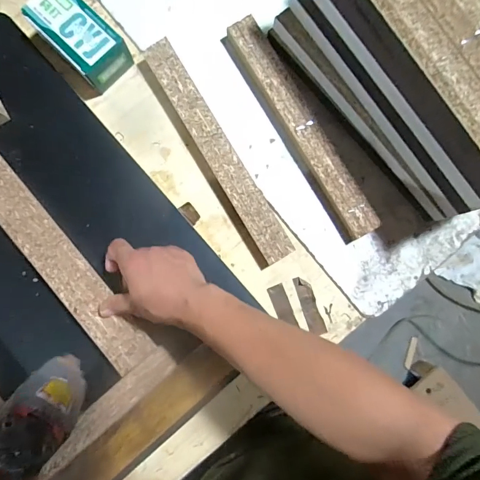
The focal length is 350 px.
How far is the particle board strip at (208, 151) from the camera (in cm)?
43.3
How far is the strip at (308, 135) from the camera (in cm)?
43.4
